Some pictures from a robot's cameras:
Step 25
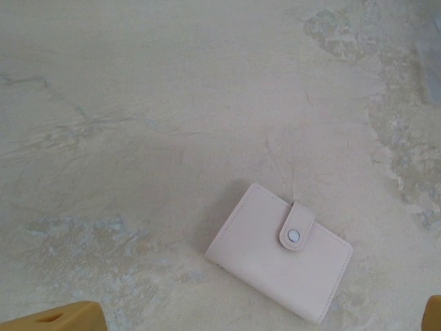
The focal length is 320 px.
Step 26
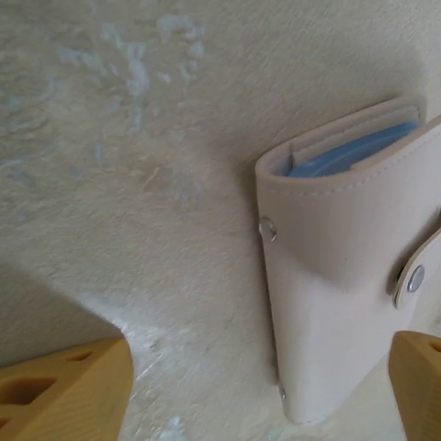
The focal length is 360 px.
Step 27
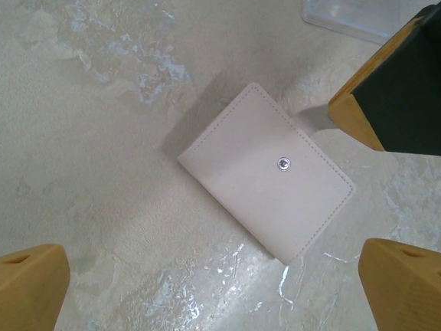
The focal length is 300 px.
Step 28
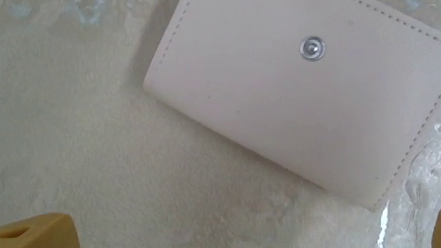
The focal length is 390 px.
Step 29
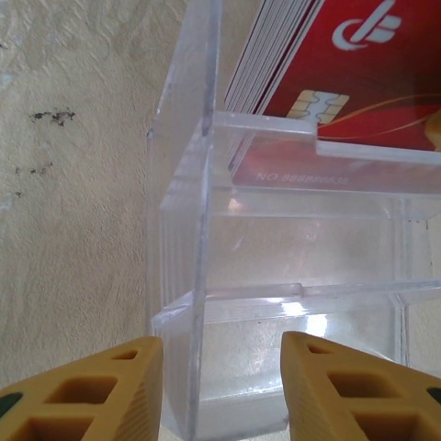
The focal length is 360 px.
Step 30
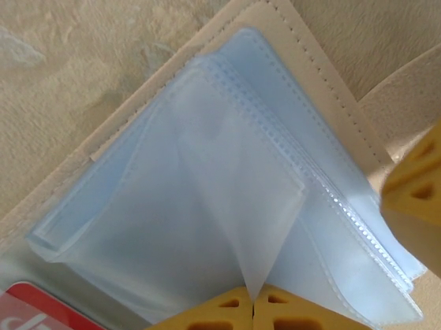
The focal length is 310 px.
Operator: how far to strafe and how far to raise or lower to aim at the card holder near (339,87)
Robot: right by 0.9 in, then up by 2.3 in
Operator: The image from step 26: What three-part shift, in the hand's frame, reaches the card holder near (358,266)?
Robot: right by 1.1 in, then up by 0.6 in, then forward by 0.7 in
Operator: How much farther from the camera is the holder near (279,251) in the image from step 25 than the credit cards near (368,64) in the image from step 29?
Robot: 7.5 in
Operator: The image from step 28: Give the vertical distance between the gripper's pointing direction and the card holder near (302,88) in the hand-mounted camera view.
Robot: up by 0.3 in
